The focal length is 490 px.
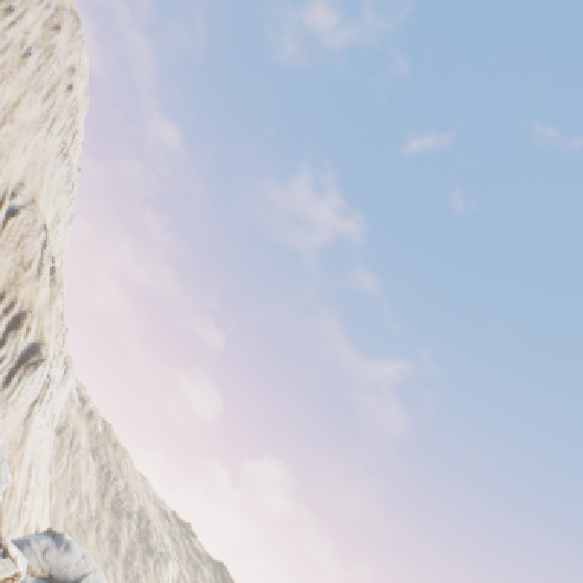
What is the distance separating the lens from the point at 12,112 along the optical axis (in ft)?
174

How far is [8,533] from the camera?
120ft

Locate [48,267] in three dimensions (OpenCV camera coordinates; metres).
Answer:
(-27.64, -2.41, 56.39)

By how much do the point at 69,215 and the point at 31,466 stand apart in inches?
1732

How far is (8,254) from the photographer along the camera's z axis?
1879 inches

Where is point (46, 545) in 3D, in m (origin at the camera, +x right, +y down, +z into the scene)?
(-11.78, 12.32, 23.15)

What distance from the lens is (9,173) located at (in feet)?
169

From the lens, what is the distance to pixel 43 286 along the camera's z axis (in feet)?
176

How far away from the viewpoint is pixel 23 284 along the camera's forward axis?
49117mm

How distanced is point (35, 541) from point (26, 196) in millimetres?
42858

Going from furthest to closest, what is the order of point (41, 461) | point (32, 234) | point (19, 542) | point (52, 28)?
point (52, 28) > point (32, 234) > point (41, 461) > point (19, 542)

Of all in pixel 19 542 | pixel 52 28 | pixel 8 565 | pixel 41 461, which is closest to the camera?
pixel 8 565

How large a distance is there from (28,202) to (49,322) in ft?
44.5

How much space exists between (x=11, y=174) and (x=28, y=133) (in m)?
7.73

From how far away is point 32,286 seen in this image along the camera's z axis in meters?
50.9

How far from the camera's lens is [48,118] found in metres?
62.5

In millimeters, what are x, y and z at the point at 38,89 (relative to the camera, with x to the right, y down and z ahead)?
(-29875, -23612, 59954)

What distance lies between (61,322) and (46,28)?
36.2m

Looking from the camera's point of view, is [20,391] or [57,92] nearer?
[20,391]

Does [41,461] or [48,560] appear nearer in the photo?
[48,560]

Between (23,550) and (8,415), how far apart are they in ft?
72.1

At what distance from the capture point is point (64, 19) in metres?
69.9

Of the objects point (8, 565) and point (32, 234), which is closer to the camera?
point (8, 565)
